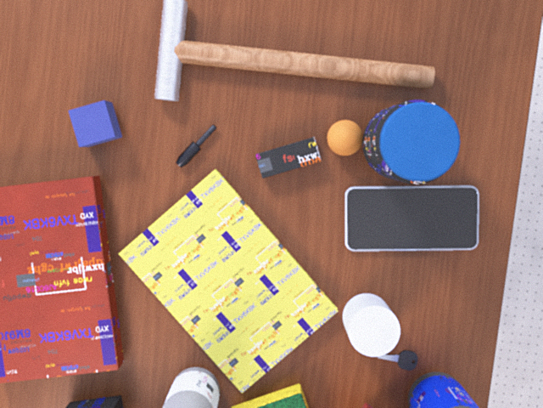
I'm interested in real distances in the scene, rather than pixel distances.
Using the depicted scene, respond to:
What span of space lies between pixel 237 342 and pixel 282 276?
9.2cm

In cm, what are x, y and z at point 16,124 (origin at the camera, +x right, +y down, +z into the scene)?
(-29.2, -9.1, 88.0)

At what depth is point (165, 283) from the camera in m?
0.88

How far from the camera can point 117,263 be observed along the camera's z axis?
89.1 centimetres

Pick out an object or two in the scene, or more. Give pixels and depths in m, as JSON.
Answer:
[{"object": "cylinder", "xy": [371, 325], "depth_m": 0.824}, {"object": "phone", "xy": [411, 218], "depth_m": 0.878}]

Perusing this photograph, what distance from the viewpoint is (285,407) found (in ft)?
2.83

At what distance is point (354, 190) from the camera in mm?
876

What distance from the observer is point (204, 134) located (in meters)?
0.87

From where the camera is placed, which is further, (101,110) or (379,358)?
(379,358)

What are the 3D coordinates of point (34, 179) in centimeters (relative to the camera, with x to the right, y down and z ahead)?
(-27.3, -2.8, 88.4)

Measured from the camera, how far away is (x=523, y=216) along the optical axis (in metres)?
1.59

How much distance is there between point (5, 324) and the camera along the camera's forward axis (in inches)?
33.90

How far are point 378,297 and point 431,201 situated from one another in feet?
0.41

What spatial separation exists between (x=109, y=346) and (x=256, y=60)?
1.177ft

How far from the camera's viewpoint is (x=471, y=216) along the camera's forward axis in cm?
87.8

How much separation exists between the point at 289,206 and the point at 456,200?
190mm
